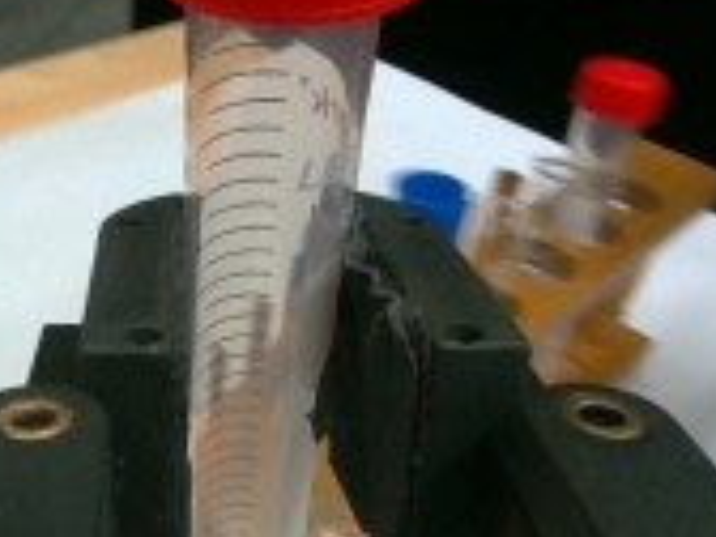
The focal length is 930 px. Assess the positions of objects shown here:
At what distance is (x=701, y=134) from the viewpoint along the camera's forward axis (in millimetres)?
1004

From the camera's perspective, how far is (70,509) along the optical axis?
0.06 meters

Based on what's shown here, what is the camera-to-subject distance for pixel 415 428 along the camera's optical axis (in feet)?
0.26

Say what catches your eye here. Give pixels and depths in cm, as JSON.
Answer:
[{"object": "tube", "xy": [274, 223], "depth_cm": 7.7}]

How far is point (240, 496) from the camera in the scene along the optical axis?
0.10 metres

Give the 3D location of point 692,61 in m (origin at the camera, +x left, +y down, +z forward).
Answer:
(-0.320, -0.204, 0.982)

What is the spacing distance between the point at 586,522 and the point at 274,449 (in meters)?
0.04

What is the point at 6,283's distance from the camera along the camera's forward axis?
0.34 m

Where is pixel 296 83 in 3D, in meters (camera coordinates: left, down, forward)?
(0.005, -0.014, 0.070)

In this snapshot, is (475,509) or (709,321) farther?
(709,321)

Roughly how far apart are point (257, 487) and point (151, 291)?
25mm

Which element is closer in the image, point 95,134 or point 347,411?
point 347,411

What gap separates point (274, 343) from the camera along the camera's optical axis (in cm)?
8.7

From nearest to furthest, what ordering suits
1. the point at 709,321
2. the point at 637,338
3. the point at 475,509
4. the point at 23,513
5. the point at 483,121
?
the point at 23,513 < the point at 475,509 < the point at 637,338 < the point at 709,321 < the point at 483,121

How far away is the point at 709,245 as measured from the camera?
1.560ft

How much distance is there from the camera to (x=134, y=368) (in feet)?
0.24

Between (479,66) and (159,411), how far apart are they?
1.11 m

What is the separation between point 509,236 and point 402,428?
0.20 metres
